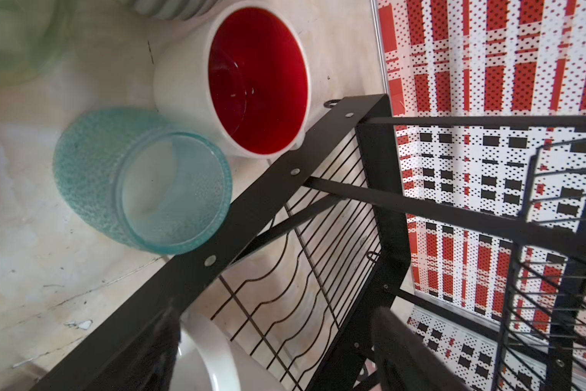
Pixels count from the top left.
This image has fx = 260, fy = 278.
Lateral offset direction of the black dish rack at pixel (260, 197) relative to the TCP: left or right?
left
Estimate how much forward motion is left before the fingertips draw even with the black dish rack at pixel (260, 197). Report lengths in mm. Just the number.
115
